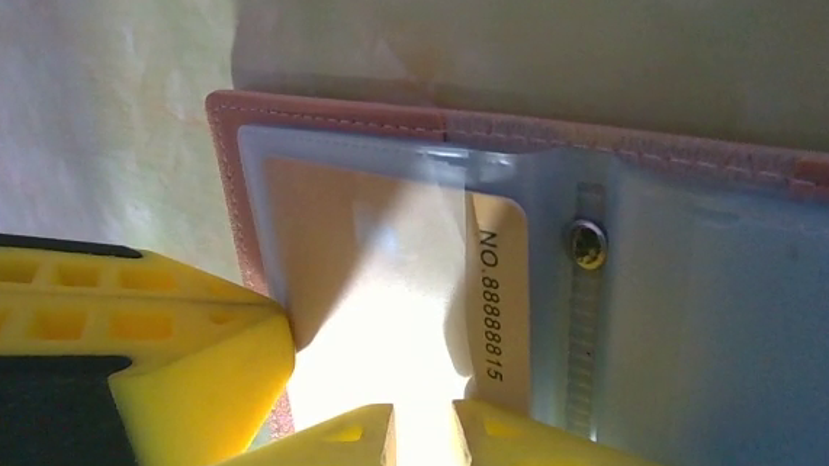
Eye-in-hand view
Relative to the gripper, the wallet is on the right.
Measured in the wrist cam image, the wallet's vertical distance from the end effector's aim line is 3.3 cm up.
